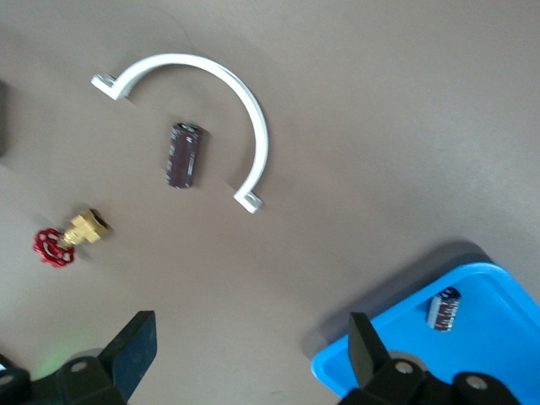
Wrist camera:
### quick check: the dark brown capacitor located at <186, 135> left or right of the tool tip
Left

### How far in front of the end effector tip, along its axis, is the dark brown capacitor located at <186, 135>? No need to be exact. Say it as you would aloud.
Sixteen centimetres

